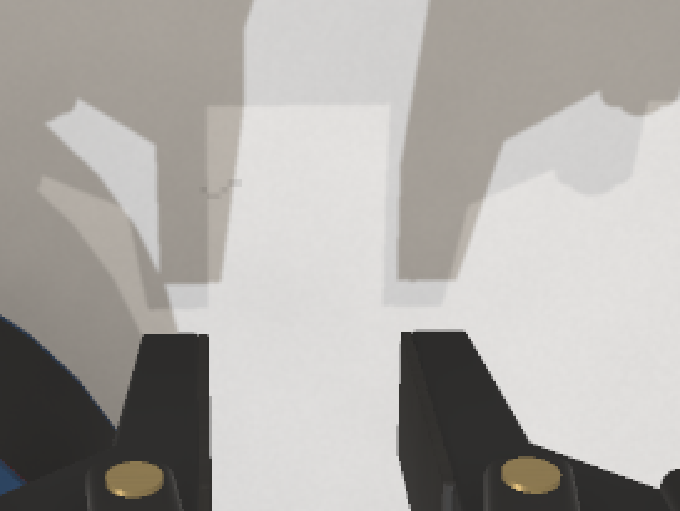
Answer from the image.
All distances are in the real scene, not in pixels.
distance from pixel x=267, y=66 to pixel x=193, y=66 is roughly 0.8 centimetres
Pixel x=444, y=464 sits 13.6 centimetres from the camera.
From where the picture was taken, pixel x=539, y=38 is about 16.6 centimetres away.
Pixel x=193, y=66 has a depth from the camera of 16.4 centimetres.
